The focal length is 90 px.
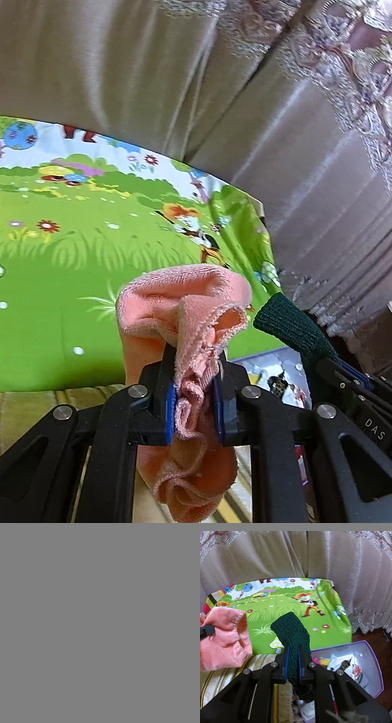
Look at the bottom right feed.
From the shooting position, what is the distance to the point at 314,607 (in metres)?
0.47

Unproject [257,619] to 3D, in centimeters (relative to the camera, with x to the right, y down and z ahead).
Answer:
(-18.3, -3.5, 40.6)

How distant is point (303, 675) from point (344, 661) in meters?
0.35

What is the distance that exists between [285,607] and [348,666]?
415 mm

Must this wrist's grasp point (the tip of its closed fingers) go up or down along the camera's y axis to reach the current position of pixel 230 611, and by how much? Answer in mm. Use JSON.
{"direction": "up", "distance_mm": 59}

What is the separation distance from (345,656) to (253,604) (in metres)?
0.59

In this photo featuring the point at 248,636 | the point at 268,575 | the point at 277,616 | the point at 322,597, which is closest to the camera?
the point at 248,636

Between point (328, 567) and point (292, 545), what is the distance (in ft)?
1.05

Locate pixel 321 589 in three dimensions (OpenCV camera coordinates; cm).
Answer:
(16.9, -24.9, 55.7)

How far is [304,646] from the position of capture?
12.7 cm

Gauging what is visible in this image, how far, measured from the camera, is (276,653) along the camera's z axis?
28.8 cm

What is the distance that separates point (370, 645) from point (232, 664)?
1.485ft

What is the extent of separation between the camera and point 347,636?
331mm

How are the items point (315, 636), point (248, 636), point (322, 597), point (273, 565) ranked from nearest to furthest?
point (248, 636)
point (315, 636)
point (322, 597)
point (273, 565)

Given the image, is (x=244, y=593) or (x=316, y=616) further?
(x=244, y=593)

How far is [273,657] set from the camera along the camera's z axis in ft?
0.80

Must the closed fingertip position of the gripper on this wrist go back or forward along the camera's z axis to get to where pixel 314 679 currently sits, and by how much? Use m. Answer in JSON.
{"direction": "back", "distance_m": 0.066}

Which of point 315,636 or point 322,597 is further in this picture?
point 322,597

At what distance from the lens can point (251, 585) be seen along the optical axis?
0.66 meters

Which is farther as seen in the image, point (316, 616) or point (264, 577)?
point (264, 577)

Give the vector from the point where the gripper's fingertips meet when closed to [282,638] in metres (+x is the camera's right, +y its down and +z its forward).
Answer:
(-0.018, -0.013, 0.008)

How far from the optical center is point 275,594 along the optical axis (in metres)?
0.59

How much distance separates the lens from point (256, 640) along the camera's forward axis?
1.061ft

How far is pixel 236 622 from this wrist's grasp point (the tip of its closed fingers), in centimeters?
12.7

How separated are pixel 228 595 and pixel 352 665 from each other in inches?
38.09

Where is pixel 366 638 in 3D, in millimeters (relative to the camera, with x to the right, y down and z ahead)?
(1028, 172, 1027)

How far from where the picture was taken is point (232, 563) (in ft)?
1.45
